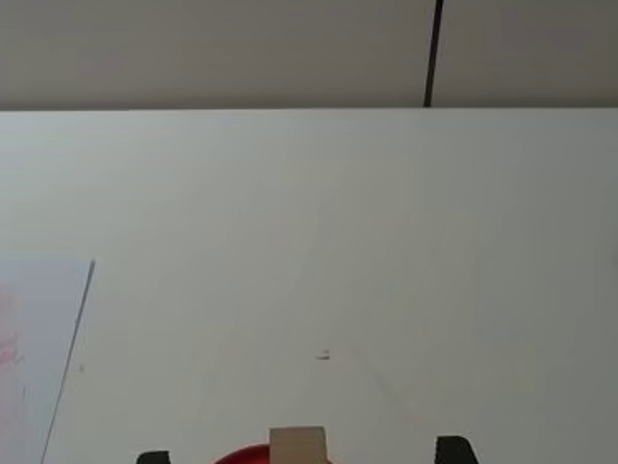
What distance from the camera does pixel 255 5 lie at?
41.1 cm

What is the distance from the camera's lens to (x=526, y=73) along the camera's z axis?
1.424ft

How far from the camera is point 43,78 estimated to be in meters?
0.445

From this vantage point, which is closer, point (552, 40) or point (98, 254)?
point (98, 254)

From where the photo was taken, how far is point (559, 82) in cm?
43.7

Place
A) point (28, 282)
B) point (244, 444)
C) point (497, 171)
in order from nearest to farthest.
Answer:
1. point (244, 444)
2. point (28, 282)
3. point (497, 171)

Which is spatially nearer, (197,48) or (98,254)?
(98,254)

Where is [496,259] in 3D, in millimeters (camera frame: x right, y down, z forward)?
(96, 15, 339)

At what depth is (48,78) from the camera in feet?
1.461

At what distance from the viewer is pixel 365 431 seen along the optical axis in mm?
266

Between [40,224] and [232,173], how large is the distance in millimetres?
113

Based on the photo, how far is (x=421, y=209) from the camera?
1.204ft

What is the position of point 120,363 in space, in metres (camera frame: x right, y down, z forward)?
(-0.086, 0.060, 0.291)

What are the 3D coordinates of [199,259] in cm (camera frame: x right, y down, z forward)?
(-5.7, 1.5, 34.0)

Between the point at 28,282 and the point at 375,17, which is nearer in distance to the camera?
the point at 28,282

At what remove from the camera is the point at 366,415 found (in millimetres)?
272

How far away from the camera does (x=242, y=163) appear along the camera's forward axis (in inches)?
15.76

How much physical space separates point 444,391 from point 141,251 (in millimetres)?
172

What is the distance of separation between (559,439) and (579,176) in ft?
0.586

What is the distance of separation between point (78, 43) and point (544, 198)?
30.4 cm

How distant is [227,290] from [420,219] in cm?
11.3

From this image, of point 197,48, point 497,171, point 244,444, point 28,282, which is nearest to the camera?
point 244,444

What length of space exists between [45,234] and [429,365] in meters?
0.217
